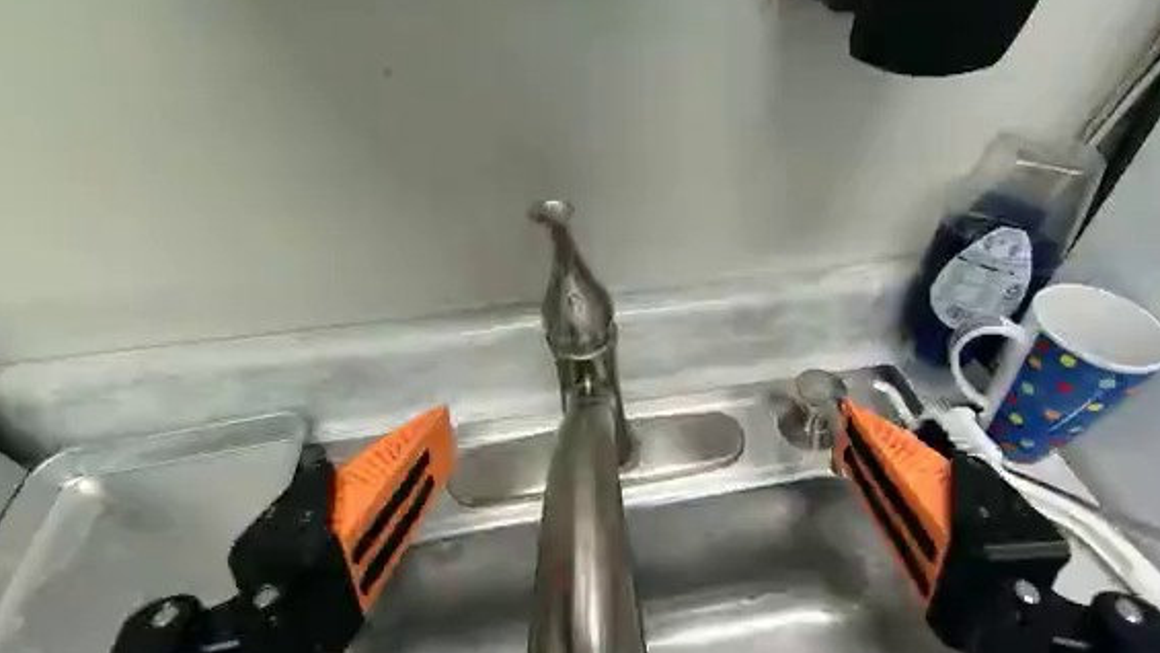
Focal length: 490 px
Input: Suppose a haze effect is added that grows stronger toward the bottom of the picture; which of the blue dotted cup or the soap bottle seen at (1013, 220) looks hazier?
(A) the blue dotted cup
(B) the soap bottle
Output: (A) the blue dotted cup
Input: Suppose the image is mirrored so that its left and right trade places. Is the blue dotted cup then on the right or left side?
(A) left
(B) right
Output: (A) left
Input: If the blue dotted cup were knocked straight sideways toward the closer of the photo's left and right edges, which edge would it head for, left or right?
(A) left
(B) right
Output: (B) right
